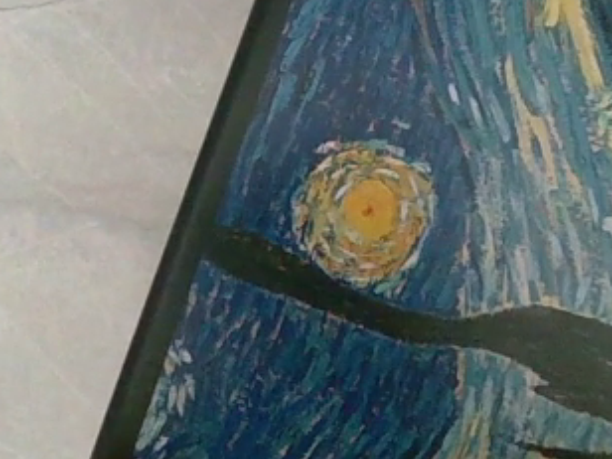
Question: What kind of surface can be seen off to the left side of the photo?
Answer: It is a pale, greyish-white surface with faint marks, a bit like marble or stone.

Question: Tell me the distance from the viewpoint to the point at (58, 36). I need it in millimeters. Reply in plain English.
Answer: The depth of the point at (58, 36) is 179mm.

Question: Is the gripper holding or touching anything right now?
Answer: No, there is no gripper in view and nothing is being held.

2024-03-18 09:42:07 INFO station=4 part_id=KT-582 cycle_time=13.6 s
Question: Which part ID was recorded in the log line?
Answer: KT-582

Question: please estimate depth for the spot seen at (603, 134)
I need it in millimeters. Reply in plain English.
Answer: The distance between the lens and the spot seen at (603, 134) is 98mm.

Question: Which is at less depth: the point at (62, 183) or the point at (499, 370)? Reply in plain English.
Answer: Of the two, the point at (62, 183) and the point at (499, 370), the one nearest the camera is the point at (499, 370).

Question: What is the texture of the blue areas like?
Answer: Short, streaky brushstrokes

